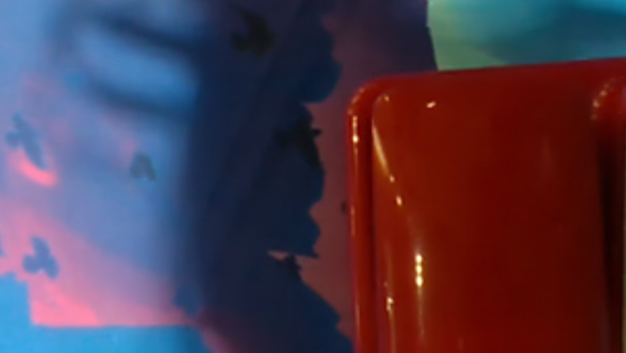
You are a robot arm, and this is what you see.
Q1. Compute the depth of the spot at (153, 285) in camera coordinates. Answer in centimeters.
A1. approximately 27.4 centimeters

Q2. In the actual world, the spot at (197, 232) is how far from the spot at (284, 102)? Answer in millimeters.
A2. approximately 46 millimeters

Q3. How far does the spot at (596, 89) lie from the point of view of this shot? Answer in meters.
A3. approximately 0.223 meters

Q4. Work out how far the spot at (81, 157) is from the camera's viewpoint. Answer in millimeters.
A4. approximately 280 millimeters

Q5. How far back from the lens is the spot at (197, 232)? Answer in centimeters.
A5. approximately 27.6 centimeters

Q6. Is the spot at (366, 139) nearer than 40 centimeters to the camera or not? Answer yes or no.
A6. yes

